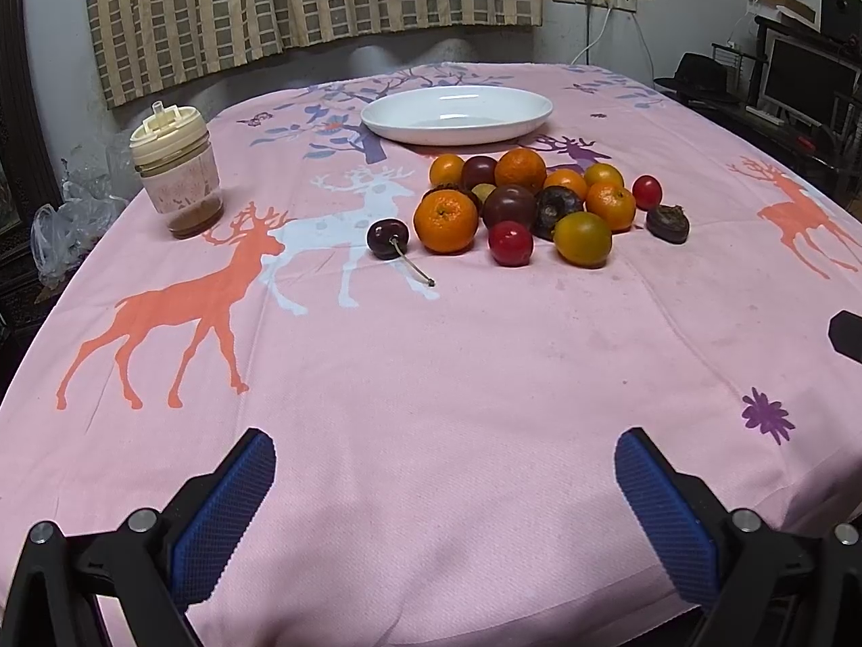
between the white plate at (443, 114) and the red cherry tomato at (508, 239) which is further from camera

Farther: the white plate

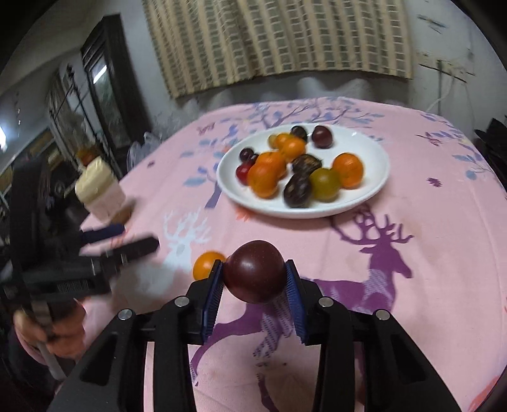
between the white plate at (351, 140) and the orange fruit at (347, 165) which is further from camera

Farther: the white plate

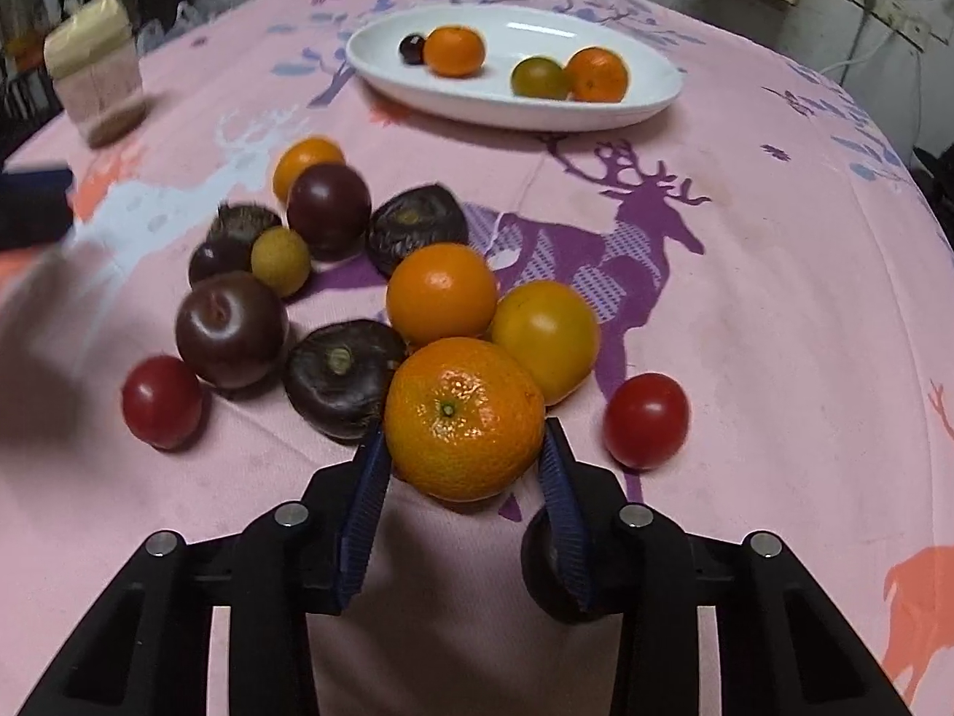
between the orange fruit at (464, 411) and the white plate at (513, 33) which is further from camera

Farther: the white plate

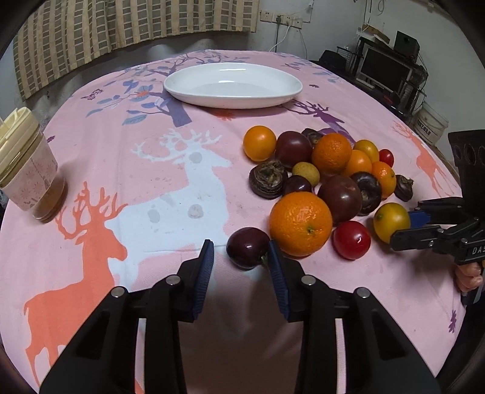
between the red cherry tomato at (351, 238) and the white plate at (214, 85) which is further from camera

Farther: the white plate

